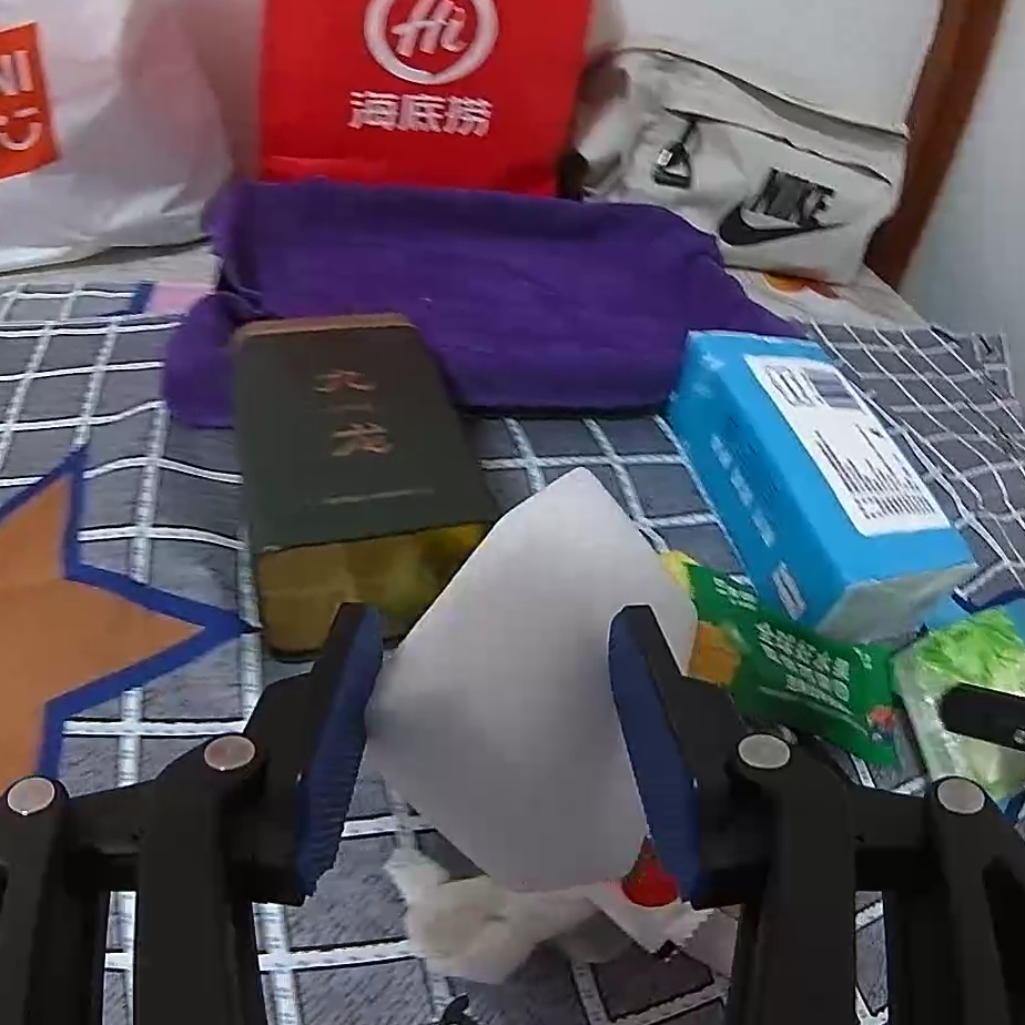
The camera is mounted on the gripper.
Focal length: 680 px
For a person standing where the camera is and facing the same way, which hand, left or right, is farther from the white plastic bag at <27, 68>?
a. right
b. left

a

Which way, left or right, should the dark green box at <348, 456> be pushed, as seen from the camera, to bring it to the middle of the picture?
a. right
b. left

a

